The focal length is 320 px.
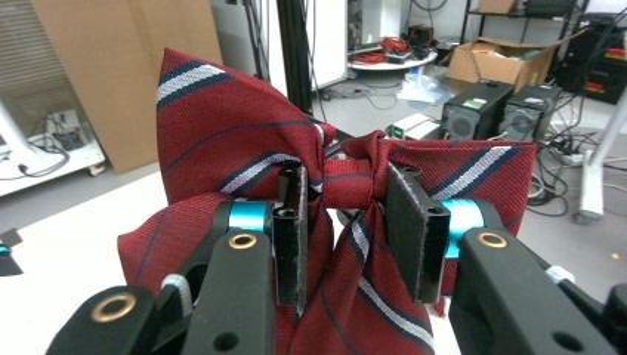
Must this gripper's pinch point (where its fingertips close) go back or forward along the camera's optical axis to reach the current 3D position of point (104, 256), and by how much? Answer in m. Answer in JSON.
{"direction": "forward", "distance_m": 0.286}

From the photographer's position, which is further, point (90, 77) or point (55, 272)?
point (90, 77)

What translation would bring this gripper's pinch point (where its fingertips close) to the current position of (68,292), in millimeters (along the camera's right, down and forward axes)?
(-283, 123, 245)

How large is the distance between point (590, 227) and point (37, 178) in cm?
254.1

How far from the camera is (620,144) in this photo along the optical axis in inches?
67.77

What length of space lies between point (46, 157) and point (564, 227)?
2565 mm

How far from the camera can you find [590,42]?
199.8 centimetres

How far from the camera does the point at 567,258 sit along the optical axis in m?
1.135

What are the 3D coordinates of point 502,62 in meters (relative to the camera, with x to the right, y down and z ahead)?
(1.225, -0.740, 2.072)

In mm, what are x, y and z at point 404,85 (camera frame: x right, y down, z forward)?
(711, -716, 2506)

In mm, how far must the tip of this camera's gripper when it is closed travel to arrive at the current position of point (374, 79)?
2883

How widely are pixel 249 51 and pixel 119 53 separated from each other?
2.634ft

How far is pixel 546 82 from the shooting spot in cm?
226.8

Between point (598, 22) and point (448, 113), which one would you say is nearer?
point (448, 113)

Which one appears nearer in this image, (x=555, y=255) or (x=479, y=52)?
(x=555, y=255)

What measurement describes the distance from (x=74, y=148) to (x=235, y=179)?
2235 millimetres

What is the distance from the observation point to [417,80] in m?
2.494

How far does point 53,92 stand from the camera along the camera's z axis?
2029mm

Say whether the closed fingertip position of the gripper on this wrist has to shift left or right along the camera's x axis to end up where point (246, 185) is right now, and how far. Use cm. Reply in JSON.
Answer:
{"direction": "left", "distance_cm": 2.9}

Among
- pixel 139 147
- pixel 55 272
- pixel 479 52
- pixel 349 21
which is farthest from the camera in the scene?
pixel 349 21

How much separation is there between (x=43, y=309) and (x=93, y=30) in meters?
1.557

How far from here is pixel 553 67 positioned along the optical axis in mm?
2201

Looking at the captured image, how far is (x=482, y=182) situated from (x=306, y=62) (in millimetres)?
1282

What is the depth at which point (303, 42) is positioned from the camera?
1.234 m

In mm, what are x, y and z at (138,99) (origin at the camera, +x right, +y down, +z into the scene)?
(-928, -408, 1695)

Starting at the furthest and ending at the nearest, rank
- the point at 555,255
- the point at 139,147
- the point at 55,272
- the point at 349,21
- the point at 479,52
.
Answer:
the point at 349,21
the point at 479,52
the point at 139,147
the point at 555,255
the point at 55,272

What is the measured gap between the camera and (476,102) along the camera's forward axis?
1393 mm
